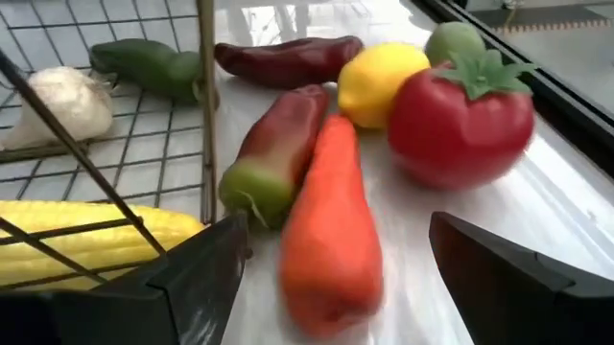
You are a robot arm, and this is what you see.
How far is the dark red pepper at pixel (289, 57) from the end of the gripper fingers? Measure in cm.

17.0 cm

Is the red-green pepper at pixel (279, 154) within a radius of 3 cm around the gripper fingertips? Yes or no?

no

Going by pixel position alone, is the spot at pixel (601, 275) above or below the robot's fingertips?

below

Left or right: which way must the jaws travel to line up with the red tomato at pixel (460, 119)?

right

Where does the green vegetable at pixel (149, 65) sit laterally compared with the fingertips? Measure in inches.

left by 5.2 in

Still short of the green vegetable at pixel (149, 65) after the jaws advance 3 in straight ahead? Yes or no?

yes

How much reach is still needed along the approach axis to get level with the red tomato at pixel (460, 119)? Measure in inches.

1.9 in

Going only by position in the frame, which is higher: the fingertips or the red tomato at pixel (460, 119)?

the red tomato at pixel (460, 119)

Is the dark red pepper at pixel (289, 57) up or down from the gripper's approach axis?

up

